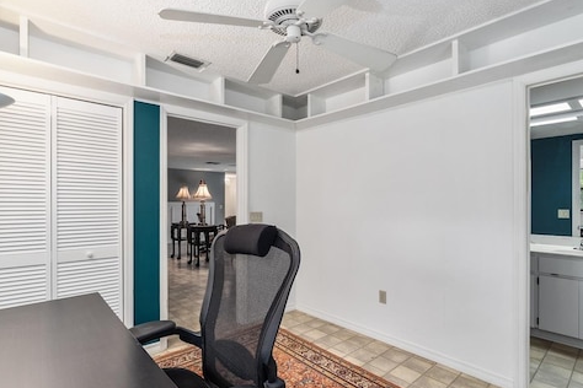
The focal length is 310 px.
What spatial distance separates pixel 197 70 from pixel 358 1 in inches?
62.9

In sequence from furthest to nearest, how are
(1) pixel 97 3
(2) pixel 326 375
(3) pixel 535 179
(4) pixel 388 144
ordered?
(3) pixel 535 179, (4) pixel 388 144, (2) pixel 326 375, (1) pixel 97 3

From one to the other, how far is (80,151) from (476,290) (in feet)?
10.7

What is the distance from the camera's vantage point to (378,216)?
3092mm

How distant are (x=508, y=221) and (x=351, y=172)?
1472 mm

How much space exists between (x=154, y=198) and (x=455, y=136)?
2.60 meters

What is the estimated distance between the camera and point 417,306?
2766 mm

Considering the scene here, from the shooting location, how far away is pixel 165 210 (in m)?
2.85

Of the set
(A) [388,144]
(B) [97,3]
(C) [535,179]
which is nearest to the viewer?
(B) [97,3]

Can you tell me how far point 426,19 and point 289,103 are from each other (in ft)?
6.95

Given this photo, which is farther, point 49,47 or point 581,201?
point 581,201

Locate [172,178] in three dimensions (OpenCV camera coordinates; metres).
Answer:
(-3.60, -0.46, 9.47)

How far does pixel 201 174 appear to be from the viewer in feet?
33.6

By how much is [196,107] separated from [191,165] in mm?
6404

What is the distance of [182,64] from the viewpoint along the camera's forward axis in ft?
9.13

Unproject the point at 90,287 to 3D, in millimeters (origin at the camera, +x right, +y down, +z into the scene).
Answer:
(-1589, 744, 2448)

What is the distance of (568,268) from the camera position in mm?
2828

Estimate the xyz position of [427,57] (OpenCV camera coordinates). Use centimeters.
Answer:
(115, -116, 269)

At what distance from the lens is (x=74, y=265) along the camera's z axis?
2.38 m

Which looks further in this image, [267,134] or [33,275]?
[267,134]

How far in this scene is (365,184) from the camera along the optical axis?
10.5 ft

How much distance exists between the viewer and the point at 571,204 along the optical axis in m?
3.38

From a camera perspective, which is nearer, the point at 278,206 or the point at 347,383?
the point at 347,383
